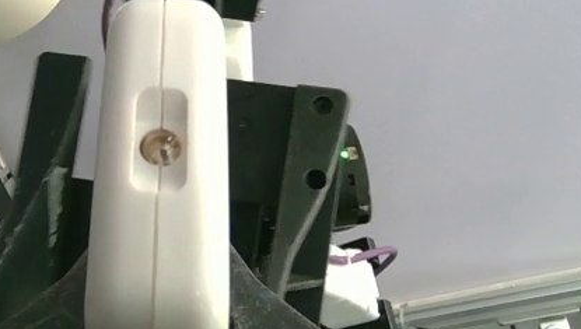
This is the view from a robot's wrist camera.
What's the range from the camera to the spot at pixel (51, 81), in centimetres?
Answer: Approximately 23.6 centimetres.
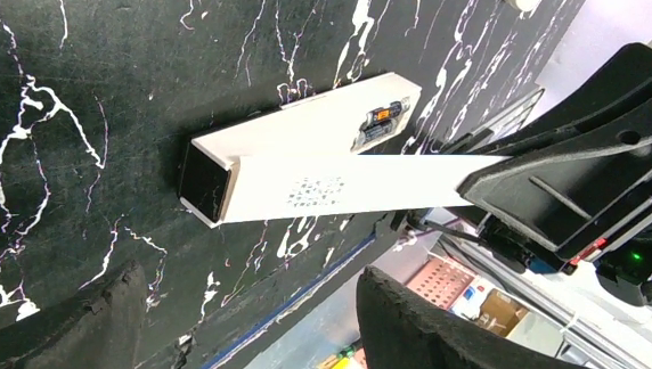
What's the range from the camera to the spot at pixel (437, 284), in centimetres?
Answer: Approximately 93.4 centimetres.
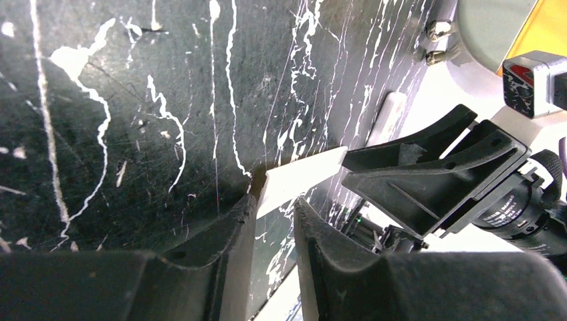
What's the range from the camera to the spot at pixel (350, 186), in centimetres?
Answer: Approximately 24.6 centimetres.
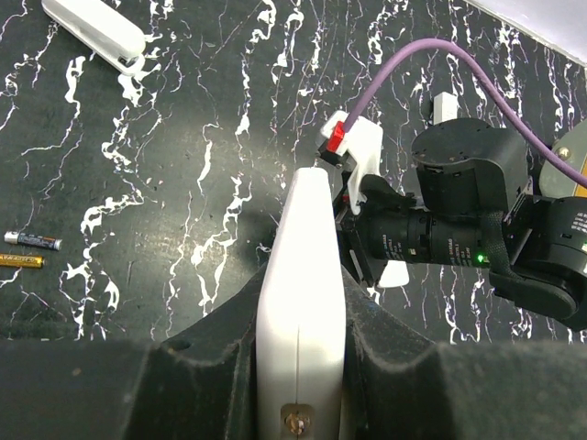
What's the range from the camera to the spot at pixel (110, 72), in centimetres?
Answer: Approximately 42.0 centimetres.
